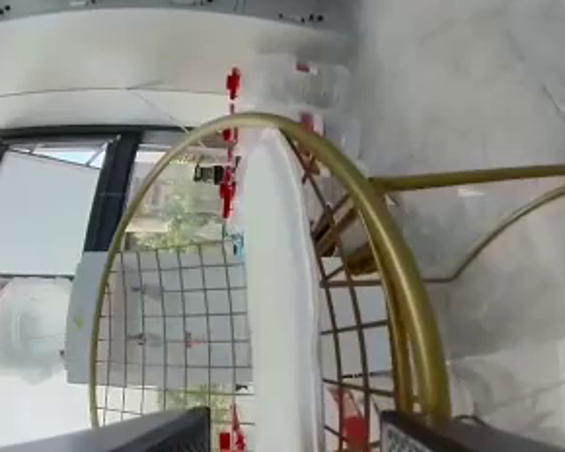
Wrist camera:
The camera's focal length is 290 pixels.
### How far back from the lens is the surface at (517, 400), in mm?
Depth: 395 mm.

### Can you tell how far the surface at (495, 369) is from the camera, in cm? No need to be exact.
About 46 cm from the camera.

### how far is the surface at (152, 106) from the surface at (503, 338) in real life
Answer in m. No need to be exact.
1.64 m or so.

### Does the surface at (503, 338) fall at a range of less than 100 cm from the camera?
yes

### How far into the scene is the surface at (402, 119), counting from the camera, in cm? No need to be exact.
About 82 cm from the camera.

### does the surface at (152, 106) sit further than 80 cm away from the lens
yes

